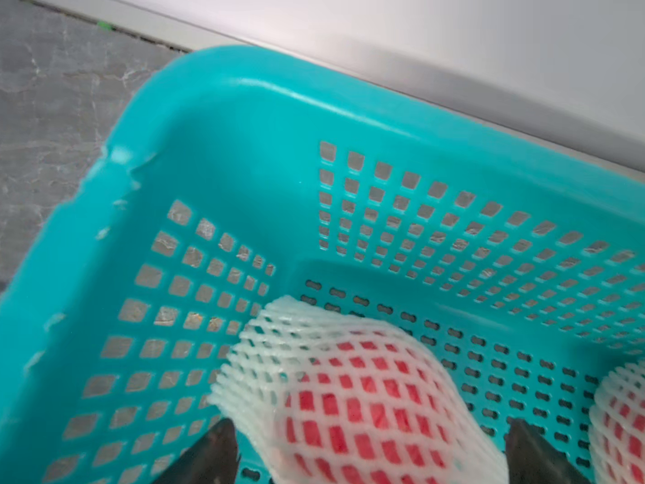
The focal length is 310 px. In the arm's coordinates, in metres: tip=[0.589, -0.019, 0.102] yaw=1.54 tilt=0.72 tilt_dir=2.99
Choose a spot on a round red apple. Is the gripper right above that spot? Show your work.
Round red apple: pixel (364, 414)
Going straight down, the gripper lands at: (367, 432)
Gap right in the picture ≈ -0.001 m
Gap up in the picture ≈ 0.005 m
Picture right, in the arm's axes = (cos(yaw), sin(yaw)) = (cos(1.54), sin(1.54)) = (0.031, 1.000)
Picture up, in the arm's axes = (-sin(yaw), cos(yaw)) = (-1.000, 0.031)
Move = gap right × picture right + gap up × picture up = -0.001 × (0.031, 1.000) + 0.005 × (-1.000, 0.031) = (-0.005, -0.001) m
Target = tip + move = (0.589, -0.019) + (-0.005, -0.001) = (0.584, -0.020) m
Length of the move = √((-0.005)² + (-0.001)²) = 0.005 m
Lined up (within 0.02 m)? 0.005 < 0.02, so yes
